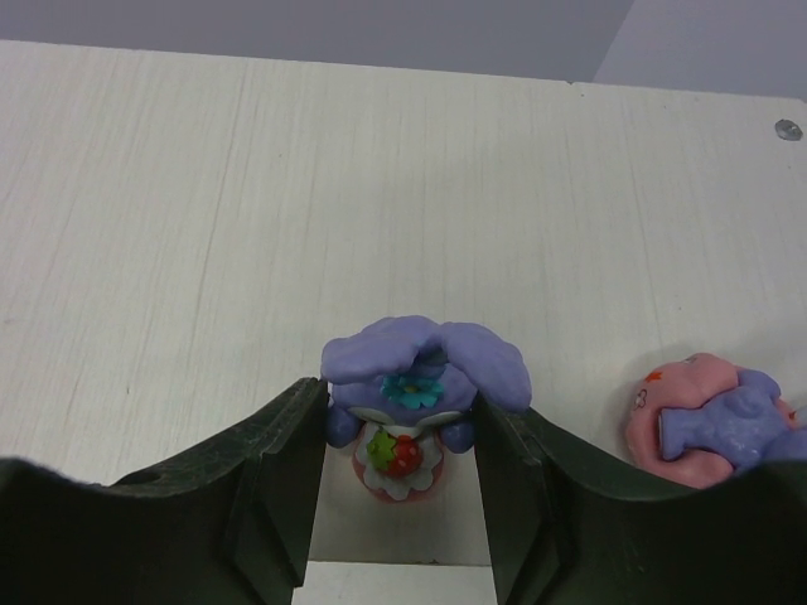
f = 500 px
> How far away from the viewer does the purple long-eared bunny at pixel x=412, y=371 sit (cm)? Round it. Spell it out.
Eleven centimetres
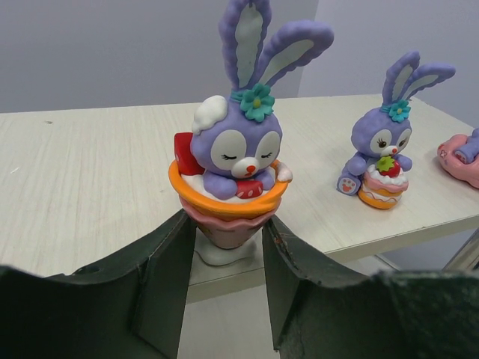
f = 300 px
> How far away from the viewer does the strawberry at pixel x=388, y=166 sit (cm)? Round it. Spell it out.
Seventeen centimetres
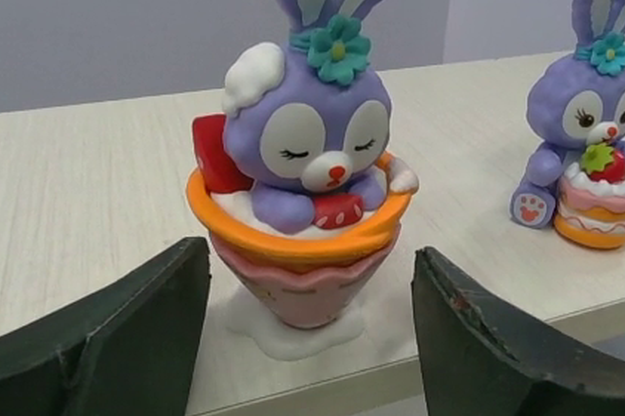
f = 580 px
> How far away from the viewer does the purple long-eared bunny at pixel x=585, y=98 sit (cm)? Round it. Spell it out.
Seventeen centimetres
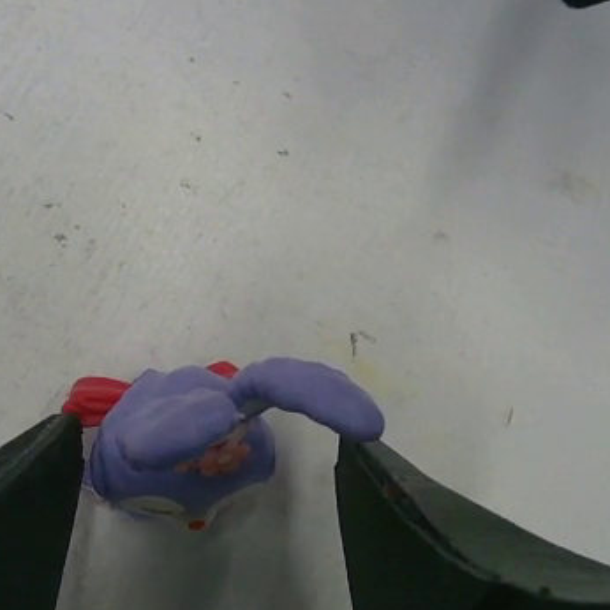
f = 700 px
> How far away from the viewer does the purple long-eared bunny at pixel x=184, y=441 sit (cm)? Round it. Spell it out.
Nine centimetres
